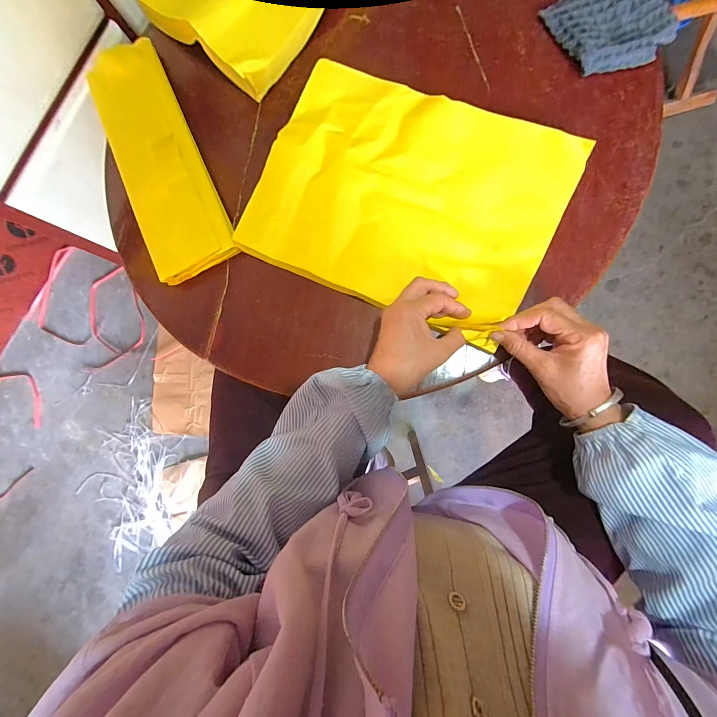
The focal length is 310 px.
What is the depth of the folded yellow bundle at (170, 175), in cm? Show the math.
Edges: (114, 45), (202, 271)
Physical span: about 34.0 cm
Apparent span = sqrt((202 - 114)^2 + (271 - 45)^2) = 243 px
Depth = focal length * physical span / apparent span = 310 * 34.0 / 243 = 43.4 cm
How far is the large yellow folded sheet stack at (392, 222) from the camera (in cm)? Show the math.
Edges: (275, 140), (547, 250)
Physical span: about 35.5 cm
Apparent span = sqrt((547 - 275)^2 + (250 - 140)^2) = 293 px
Depth = focal length * physical span / apparent span = 310 * 35.5 / 293 = 37.6 cm
